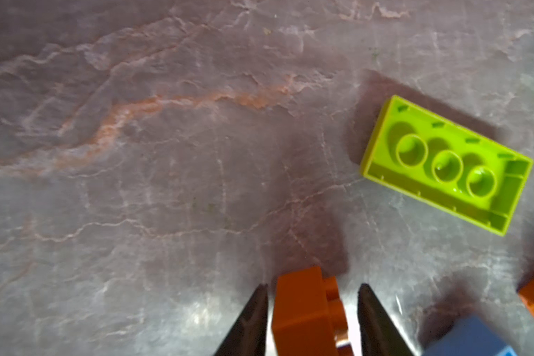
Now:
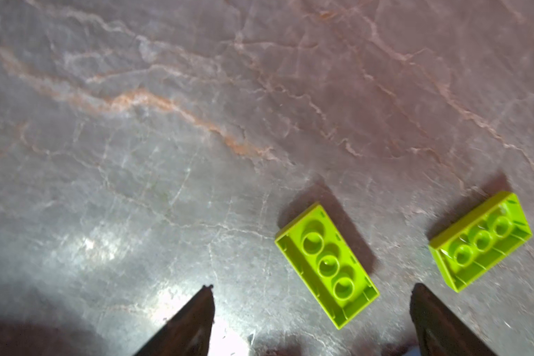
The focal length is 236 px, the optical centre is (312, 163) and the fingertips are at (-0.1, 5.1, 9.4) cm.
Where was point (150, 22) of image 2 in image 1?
[79, 21]
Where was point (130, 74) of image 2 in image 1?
[96, 96]
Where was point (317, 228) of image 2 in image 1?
[406, 130]
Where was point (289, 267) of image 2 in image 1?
[395, 202]
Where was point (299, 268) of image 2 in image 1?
[412, 191]
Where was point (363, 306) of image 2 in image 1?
[520, 188]
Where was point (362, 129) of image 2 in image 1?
out of view
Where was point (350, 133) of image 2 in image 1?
out of view
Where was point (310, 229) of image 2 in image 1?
[397, 137]
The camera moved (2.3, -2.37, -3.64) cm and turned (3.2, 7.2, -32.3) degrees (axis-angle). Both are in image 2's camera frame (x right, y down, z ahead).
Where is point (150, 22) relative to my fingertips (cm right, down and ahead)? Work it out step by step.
Same point in image 1: (79, 21)
Lens distortion: small
Without the rotation = (79, 21) rotated by (-3.2, -7.2, 32.3) degrees = (151, -92)
Parallax in y = -92 − 22 = -114 px
Pixels from centre = -92 − 163 = -255 px
Depth = (focal length × move down − pixels from centre × move ahead) ÷ parallax = (236 × (-2.37) − (-255) × (-3.64)) ÷ (-114) = (-559.32 − 928.2) ÷ (-114) = -1487.52 ÷ (-114) = 13.0 cm
Right of the camera ≈ -8.9 cm
Down from the camera ≈ -7.3 cm
Offset = (right, down, depth) − fingertips = (-8.9, -7.3, 13.0) − (-0.1, 5.1, 9.4) = (-8.8, -12.4, 3.6) cm
Between the fingers? no
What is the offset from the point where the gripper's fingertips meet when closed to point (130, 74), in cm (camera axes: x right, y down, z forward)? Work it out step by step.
Same point in image 1: (96, 96)
Lens distortion: small
Without the rotation = (96, 96) rotated by (-3.2, -7.2, 32.3) degrees = (120, -19)
Parallax in y = -19 − 74 = -93 px
Pixels from centre = -19 − 163 = -182 px
Depth = (focal length × move down − pixels from centre × move ahead) ÷ parallax = (236 × (-2.37) − (-182) × (-3.64)) ÷ (-93) = (-559.32 − 662.48) ÷ (-93) = -1221.8 ÷ (-93) = 13.1 cm
Right of the camera ≈ -10.2 cm
Down from the camera ≈ -4.6 cm
Offset = (right, down, depth) − fingertips = (-10.2, -4.6, 13.1) − (-0.1, 5.1, 9.4) = (-10.1, -9.7, 3.7) cm
Between the fingers? no
